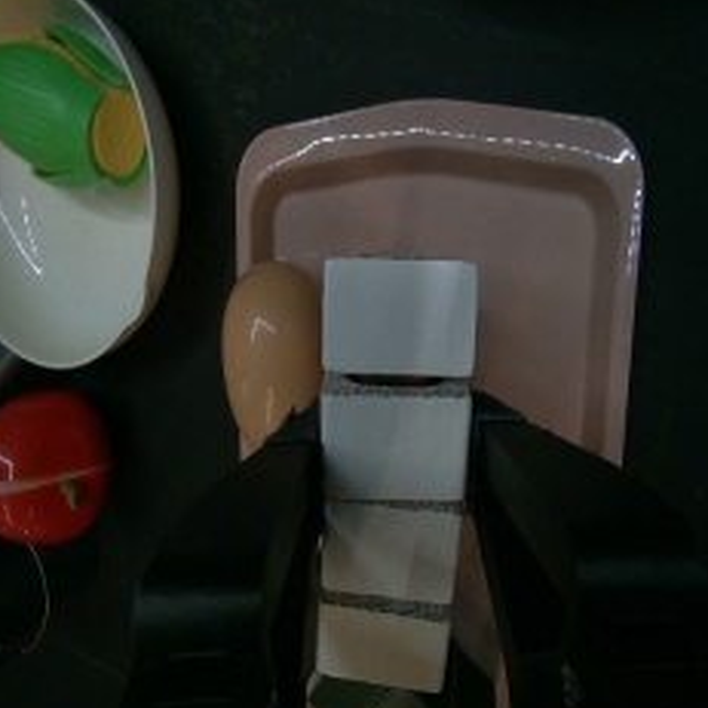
(1) How far away from the viewer does the white plate at <65, 243> sit (inches)?
Solution: around 9.0 inches
(2) the depth at the red tomato at <41, 473> (inches)?
Solution: around 8.4 inches
(3) Which is nearer to us in this shot, the board at <571, 200> or the spot at pixel <7, 292>?
Solution: the board at <571, 200>
